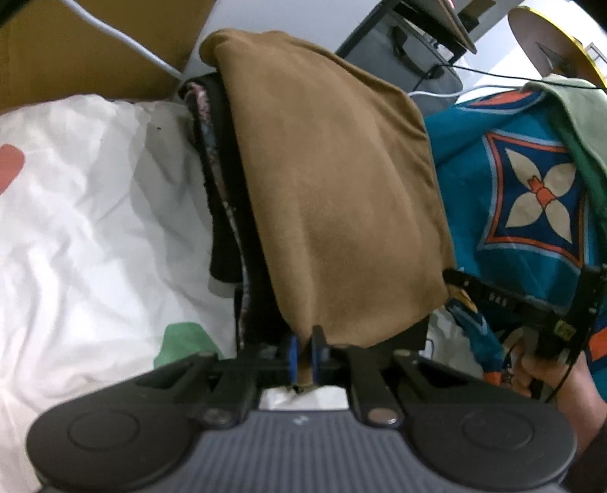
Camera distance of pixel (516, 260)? 30.3 centimeters
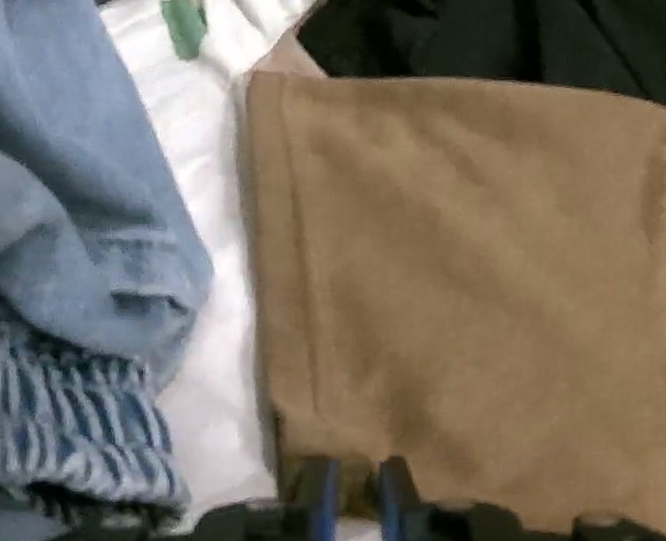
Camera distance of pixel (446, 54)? 28.2 centimeters
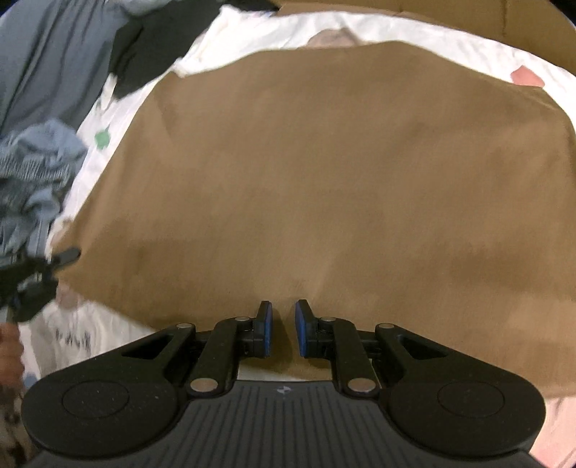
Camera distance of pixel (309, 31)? 32.5 centimeters
